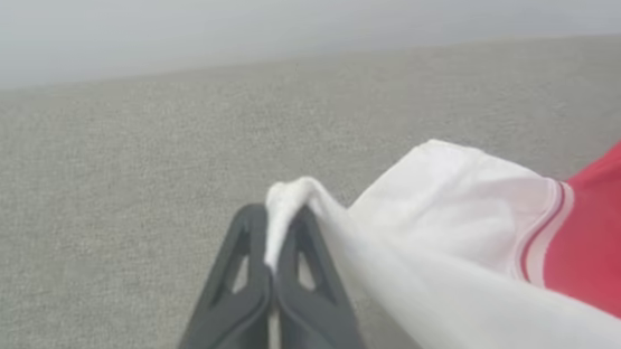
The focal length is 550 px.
[request] Estimate the distance between the camera and the point at (x=439, y=122). (in centimetres) Answer in JSON.
[reply] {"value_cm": 38.2}
[request] What's the z-distance of the point at (x=298, y=74) from the camera (centimetres)? Answer in JSON.
[reply] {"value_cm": 45.2}
[request] Is the point at (x=150, y=18) nearer the camera than the point at (x=170, y=186), or is it the reverse? Answer in JSON.
[reply] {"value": "point at (x=170, y=186)"}
[request] What is the distance between the camera and the point at (x=180, y=295) (centimetres)? Answer in JSON.
[reply] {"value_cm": 25.9}
[request] Relative to the camera, is the point at (x=323, y=318) nearer than the point at (x=186, y=154)? Answer in JSON.
[reply] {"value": true}
[request] Distance, the point at (x=439, y=122) to the point at (x=150, y=18) (centimetres)? Answer in JSON.
[reply] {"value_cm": 36.4}
